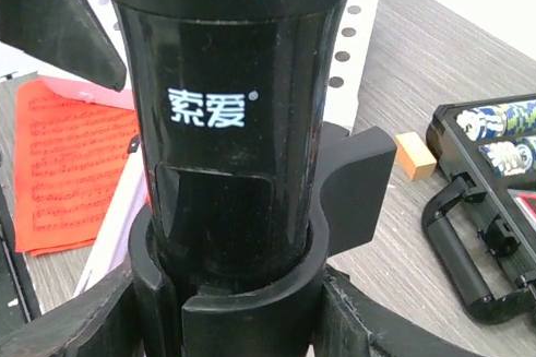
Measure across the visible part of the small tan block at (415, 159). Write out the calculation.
Physical size ≈ 5.5 cm
Opposite edges: (400, 135), (426, 176)
Size in pixels = √((426 − 400)² + (176 − 135)²) = 49 px
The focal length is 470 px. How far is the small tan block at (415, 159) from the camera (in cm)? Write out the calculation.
Depth = focal length × physical size ÷ size in pixels = 470 × 5.5 ÷ 49 = 52.8 cm
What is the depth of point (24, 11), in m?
0.233
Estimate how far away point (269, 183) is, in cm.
8.9
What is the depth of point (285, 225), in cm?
9.9
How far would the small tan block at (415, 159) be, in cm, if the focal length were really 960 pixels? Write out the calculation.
Depth = focal length × physical size ÷ size in pixels = 960 × 5.5 ÷ 49 = 107.8 cm
